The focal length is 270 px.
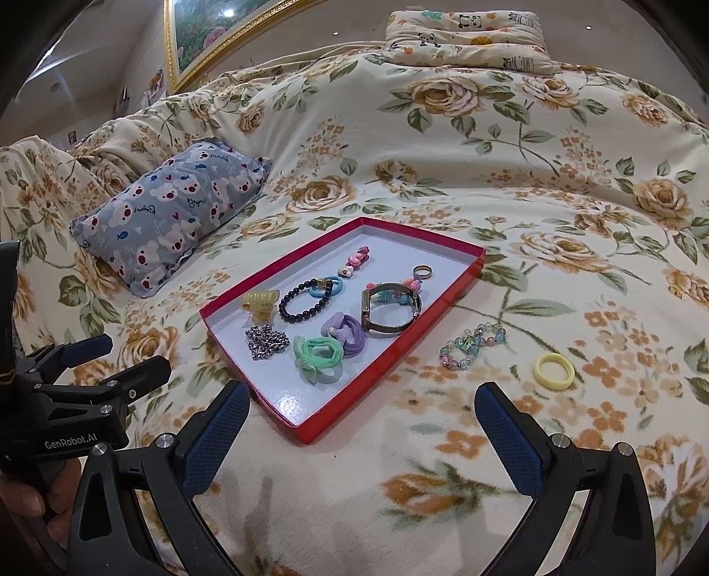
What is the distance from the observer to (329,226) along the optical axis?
0.533 meters

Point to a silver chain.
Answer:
(265, 342)

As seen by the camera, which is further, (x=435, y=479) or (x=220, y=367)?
(x=220, y=367)

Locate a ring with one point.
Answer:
[422,272]

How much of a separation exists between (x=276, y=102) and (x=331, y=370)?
819 mm

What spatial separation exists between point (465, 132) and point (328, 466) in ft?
2.103

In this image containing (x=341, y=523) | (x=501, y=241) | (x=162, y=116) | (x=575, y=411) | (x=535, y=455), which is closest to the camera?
(x=535, y=455)

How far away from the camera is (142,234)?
460 mm

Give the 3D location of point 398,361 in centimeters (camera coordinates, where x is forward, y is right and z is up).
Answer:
(22.4, 3.3, -4.8)

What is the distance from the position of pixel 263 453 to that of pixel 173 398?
0.138 metres

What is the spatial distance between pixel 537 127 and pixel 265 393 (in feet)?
2.262

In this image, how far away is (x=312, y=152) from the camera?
0.633m

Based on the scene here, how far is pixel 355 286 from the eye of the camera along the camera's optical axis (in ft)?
1.063

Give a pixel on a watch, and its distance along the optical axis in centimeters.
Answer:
[391, 310], 28.1 centimeters

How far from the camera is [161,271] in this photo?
51.1 cm

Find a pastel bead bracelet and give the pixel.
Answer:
(473, 344)

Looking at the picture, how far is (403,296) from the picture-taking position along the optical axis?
284mm

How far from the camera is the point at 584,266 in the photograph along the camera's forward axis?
270 millimetres

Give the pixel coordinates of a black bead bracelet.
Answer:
(306, 303)

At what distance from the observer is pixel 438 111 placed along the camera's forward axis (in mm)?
489

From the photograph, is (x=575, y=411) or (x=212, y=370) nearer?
(x=575, y=411)

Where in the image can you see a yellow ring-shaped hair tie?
(555,372)

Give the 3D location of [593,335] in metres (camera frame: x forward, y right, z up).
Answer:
(0.193, 0.228, -0.031)
